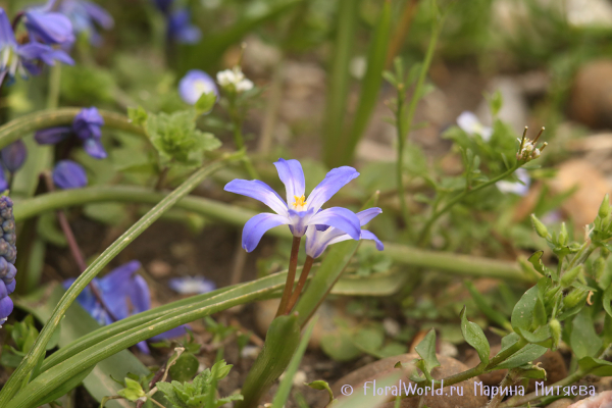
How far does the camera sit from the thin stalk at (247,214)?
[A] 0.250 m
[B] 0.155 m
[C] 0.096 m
A

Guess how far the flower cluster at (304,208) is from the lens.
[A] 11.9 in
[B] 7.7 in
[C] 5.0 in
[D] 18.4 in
B

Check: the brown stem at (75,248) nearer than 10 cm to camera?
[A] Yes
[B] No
B

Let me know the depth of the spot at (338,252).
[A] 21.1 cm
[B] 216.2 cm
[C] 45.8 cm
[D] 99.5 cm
A

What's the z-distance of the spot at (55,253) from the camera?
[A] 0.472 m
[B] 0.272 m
B

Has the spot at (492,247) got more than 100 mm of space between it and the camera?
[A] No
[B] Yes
B

